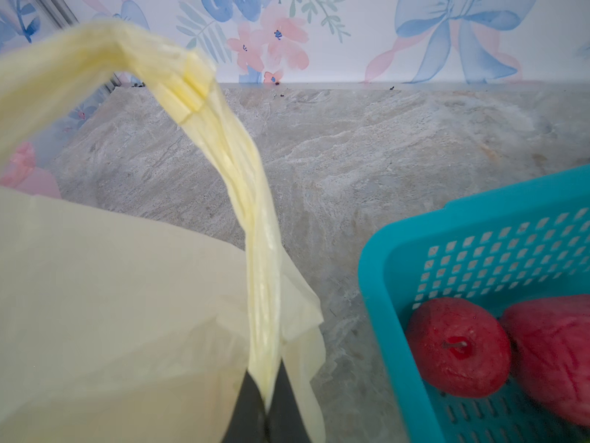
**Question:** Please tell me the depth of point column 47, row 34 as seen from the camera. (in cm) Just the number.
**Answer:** 44.6

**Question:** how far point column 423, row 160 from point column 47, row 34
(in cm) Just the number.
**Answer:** 71.4

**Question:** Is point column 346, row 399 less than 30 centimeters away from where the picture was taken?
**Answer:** Yes

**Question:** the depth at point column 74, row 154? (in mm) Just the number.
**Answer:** 438

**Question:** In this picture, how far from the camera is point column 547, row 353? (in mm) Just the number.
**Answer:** 161

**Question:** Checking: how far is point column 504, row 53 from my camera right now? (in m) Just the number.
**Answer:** 0.342

